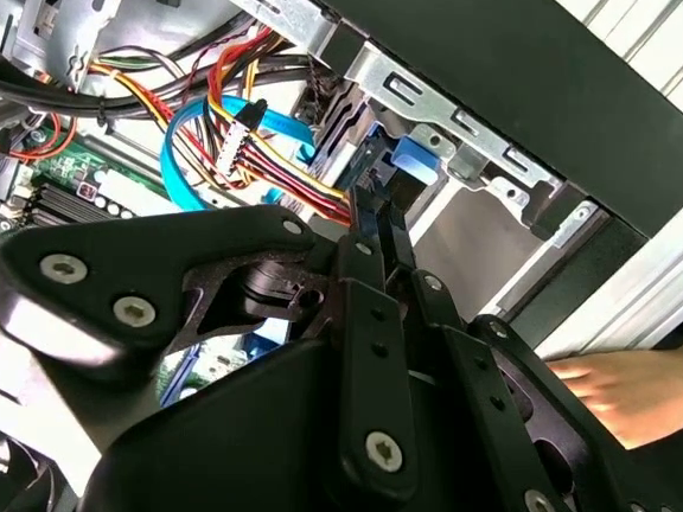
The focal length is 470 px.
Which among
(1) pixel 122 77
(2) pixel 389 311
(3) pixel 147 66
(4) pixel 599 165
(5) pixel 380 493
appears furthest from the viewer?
(3) pixel 147 66

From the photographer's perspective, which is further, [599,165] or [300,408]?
[599,165]

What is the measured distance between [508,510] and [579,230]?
12.9cm

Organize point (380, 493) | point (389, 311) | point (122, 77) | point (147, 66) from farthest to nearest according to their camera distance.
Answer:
point (147, 66)
point (122, 77)
point (389, 311)
point (380, 493)

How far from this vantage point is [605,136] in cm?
14.7

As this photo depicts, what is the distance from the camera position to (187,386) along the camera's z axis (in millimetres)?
398

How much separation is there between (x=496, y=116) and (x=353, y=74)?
4.5 cm

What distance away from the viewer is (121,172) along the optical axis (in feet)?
0.998

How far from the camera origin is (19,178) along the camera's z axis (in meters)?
0.298

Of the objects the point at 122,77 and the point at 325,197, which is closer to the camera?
the point at 325,197

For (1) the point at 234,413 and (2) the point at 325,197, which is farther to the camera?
(2) the point at 325,197

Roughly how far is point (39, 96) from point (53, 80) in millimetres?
27

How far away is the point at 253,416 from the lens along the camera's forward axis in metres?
0.070

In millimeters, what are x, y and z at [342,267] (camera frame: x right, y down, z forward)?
(0, 3, 110)

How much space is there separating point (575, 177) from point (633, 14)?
21.4 centimetres

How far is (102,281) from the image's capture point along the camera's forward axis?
0.071 metres

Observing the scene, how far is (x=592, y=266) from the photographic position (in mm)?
170

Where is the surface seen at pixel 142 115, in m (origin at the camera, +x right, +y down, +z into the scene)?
(-0.109, -0.077, 0.254)

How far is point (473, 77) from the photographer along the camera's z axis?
13.7cm

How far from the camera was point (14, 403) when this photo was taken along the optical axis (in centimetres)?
7.2

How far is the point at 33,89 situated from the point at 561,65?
0.225 metres

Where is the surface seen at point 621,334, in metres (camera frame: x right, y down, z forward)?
(0.250, 0.070, 0.416)

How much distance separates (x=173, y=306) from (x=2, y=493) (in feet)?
1.165
